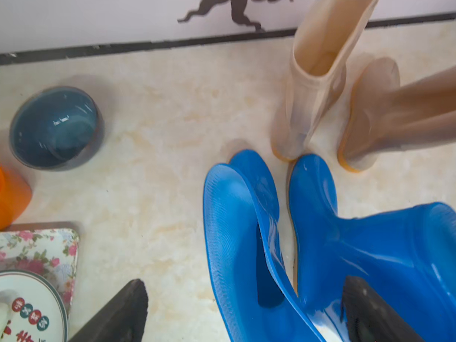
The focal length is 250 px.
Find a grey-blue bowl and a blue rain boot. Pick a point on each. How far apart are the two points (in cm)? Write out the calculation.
Grey-blue bowl: at (56, 125), depth ≈ 45.7 cm
Blue rain boot: at (407, 248), depth ≈ 19.6 cm
Offset in the image plane ≈ 48.5 cm
Depth offset = 45.7 - 19.6 = 26.1 cm
Straight-line distance = sqrt(offset in the image plane^2 + depth offset^2) = sqrt(48.5^2 + 26.1^2) = 55.1 cm
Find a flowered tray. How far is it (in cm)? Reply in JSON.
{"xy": [41, 251], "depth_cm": 41.0}
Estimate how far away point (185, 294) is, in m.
0.402
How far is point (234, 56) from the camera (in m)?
0.545
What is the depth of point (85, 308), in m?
0.390
